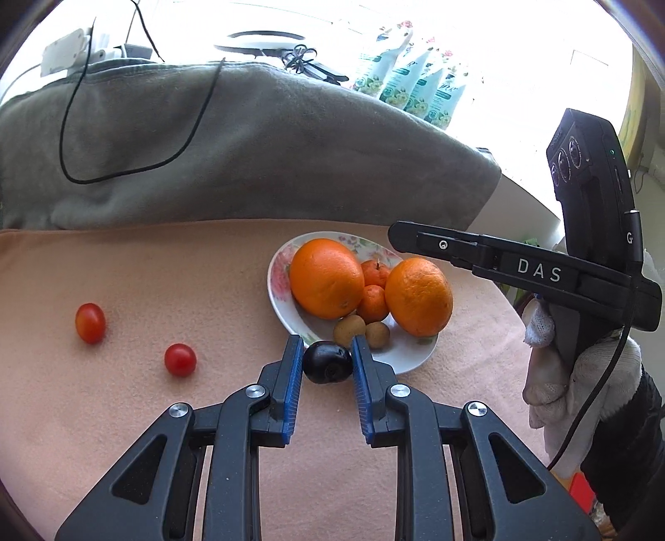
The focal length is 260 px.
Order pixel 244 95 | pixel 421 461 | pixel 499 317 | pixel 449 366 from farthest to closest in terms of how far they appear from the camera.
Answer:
pixel 499 317, pixel 449 366, pixel 244 95, pixel 421 461

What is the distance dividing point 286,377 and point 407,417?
0.144 ft

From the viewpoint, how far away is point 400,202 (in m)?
0.366

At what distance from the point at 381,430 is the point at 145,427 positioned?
0.526 ft

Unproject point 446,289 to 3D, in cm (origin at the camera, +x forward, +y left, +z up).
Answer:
(20.0, -10.1, -1.1)

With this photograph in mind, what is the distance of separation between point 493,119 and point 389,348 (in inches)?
65.40

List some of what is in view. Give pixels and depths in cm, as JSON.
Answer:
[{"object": "plate", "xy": [310, 328], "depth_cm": 20.9}]

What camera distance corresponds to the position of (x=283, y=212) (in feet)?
0.999

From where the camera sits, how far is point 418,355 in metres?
0.209

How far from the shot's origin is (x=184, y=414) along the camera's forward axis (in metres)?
0.062

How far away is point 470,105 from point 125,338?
1.630 m

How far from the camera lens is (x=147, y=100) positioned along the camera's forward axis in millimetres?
147

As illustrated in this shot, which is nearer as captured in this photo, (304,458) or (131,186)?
(304,458)

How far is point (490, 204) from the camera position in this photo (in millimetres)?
458

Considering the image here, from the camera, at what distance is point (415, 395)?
0.243 ft

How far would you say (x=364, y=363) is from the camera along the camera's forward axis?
0.095 meters

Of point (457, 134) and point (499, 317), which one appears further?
point (457, 134)

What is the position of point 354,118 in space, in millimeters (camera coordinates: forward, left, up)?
(242, -29, 174)
